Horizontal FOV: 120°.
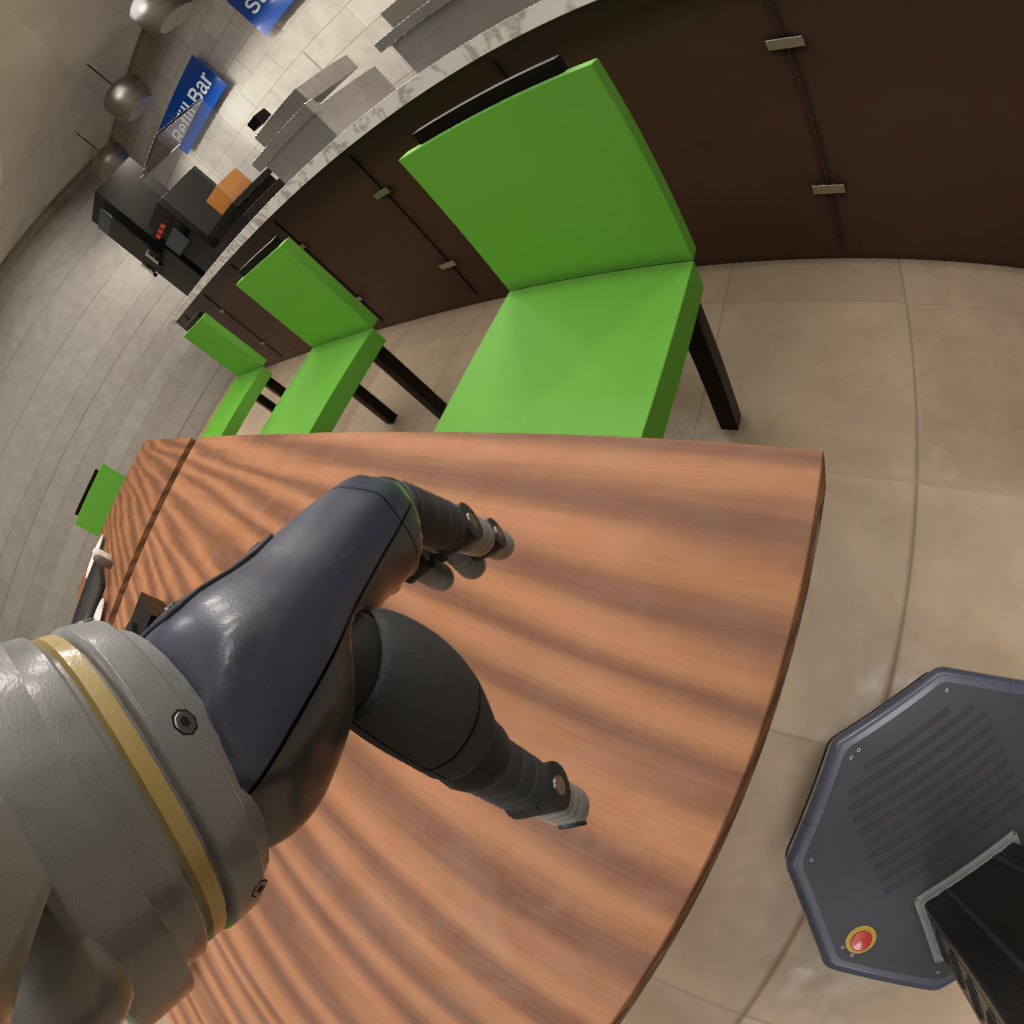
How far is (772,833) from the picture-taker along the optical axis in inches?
28.14

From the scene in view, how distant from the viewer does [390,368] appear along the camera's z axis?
1.637 meters

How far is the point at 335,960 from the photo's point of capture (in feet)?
0.924

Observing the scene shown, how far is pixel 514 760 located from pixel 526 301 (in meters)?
1.100

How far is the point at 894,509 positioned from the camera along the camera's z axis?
852 millimetres

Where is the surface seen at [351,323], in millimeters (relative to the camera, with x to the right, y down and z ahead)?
(-558, -656, 1558)

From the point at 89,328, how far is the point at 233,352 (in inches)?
134.72

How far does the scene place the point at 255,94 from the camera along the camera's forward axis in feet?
8.023

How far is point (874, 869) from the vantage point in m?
0.427

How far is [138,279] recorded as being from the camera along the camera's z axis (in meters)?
3.840

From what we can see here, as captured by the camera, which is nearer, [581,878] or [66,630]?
[66,630]

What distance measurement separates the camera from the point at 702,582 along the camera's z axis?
290 millimetres

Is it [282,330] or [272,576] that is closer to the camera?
[272,576]

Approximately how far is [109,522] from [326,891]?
270.3 cm

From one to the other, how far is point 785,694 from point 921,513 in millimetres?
500

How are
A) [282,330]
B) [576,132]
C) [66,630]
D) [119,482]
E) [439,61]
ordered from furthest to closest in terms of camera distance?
[282,330], [119,482], [439,61], [576,132], [66,630]

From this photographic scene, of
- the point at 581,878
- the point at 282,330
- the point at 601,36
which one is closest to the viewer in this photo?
the point at 581,878

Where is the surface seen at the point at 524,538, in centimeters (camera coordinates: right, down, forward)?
(1.0, 2.1, 38.8)

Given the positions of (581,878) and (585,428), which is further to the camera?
(585,428)

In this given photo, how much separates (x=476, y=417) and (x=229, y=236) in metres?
2.533

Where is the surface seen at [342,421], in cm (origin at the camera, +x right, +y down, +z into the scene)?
(-90.5, -48.3, 248.4)

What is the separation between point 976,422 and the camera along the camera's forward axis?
780 mm

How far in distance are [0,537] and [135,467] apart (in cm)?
329.4
